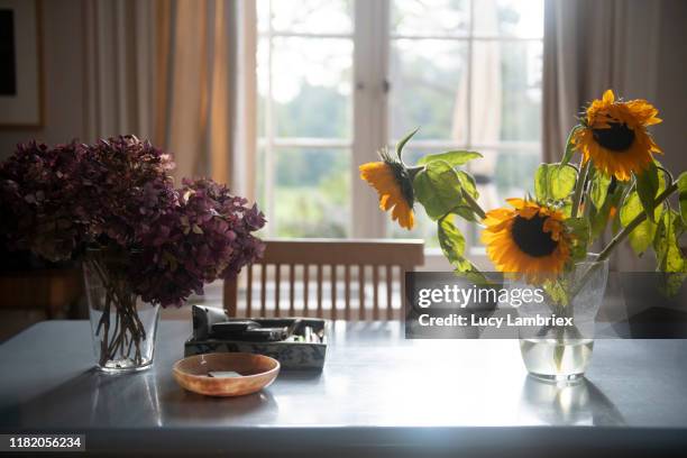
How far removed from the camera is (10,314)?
116 inches

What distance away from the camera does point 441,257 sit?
308 cm

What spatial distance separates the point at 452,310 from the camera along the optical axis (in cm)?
216

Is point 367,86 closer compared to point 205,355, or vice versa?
point 205,355

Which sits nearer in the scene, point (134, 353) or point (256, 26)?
point (134, 353)

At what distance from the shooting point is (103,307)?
119 cm

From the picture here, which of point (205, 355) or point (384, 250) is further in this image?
point (384, 250)

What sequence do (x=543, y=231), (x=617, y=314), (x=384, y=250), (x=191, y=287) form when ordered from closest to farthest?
1. (x=543, y=231)
2. (x=191, y=287)
3. (x=384, y=250)
4. (x=617, y=314)

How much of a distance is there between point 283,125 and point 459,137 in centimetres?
77

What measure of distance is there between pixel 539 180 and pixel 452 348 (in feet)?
1.47

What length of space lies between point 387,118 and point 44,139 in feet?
4.70

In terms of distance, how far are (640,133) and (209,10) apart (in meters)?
2.14

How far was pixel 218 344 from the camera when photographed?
1.24 m

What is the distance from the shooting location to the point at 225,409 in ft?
3.42

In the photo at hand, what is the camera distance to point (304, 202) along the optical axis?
313 centimetres

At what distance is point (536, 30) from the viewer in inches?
119

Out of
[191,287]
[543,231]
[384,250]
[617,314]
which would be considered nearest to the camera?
[543,231]

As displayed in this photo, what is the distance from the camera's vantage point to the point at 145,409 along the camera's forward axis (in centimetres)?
104

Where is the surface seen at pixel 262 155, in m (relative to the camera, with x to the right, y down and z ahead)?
(-0.35, -0.32, 3.06)

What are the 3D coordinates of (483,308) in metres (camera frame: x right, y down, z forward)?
(0.40, 0.22, 2.00)

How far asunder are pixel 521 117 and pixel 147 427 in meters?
2.51

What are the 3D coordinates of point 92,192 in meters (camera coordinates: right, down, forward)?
(-0.38, -0.06, 1.08)

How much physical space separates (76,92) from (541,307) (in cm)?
241
